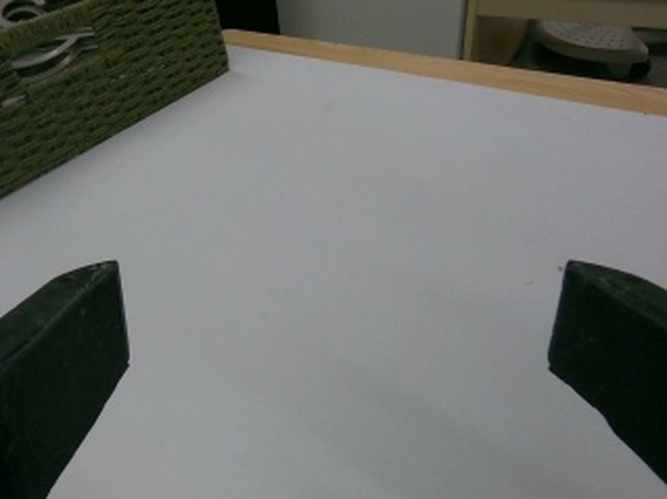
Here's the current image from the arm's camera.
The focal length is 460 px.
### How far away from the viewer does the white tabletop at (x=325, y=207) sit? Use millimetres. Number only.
334

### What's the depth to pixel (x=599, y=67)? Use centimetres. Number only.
173.2

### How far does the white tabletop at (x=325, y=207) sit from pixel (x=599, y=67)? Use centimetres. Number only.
181.7

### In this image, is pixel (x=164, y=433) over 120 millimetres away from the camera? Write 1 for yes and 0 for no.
1

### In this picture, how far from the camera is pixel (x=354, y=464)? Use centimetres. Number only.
20.0

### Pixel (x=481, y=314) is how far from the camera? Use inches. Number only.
10.0

